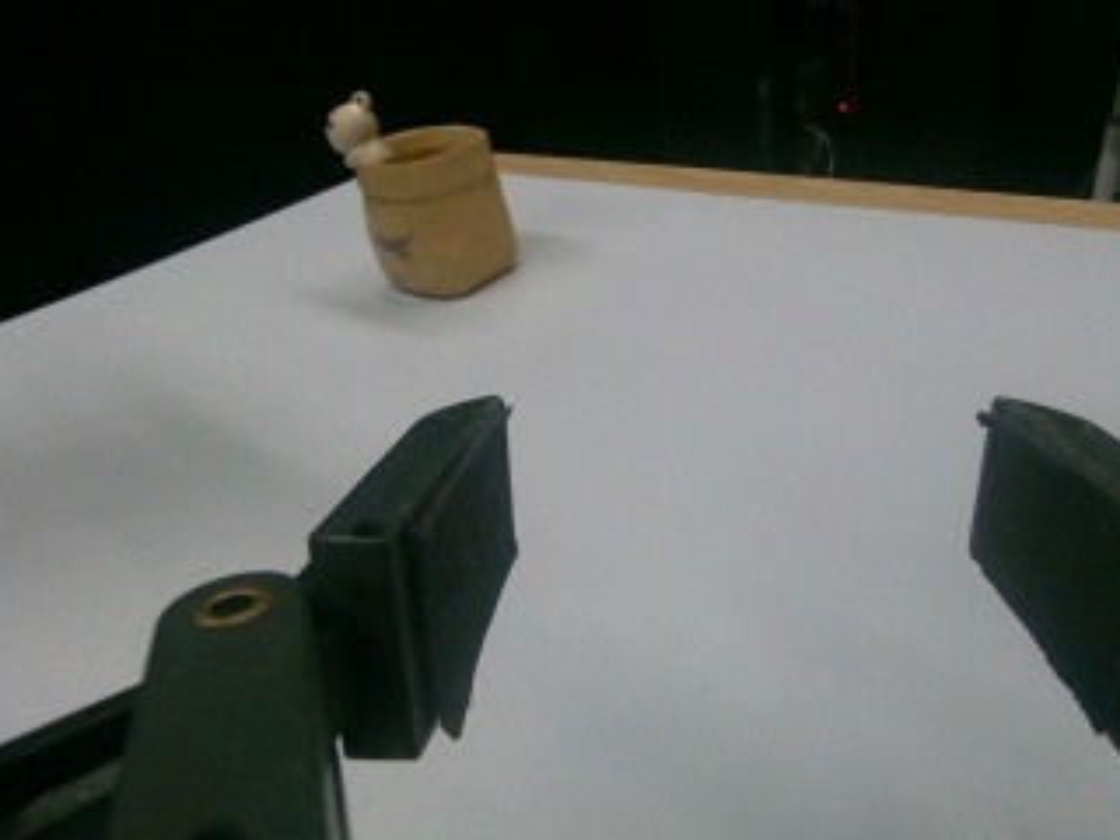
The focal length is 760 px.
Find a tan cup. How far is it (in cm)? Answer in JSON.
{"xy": [435, 197], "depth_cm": 39.5}
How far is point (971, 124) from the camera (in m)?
1.552
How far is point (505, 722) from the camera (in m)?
0.197
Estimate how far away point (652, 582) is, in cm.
23.0
